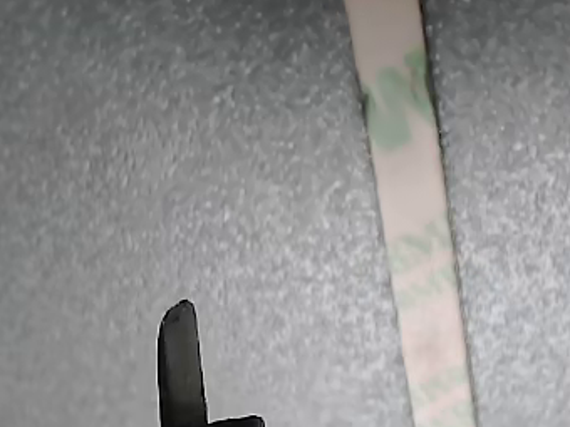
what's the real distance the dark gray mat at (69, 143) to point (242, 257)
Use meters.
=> 0.03 m.
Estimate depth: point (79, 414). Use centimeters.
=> 20 cm.
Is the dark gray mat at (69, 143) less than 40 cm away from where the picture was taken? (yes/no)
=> Yes.
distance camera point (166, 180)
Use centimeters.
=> 18 cm.
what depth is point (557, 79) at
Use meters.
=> 0.17 m.
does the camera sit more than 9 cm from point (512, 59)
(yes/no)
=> Yes.
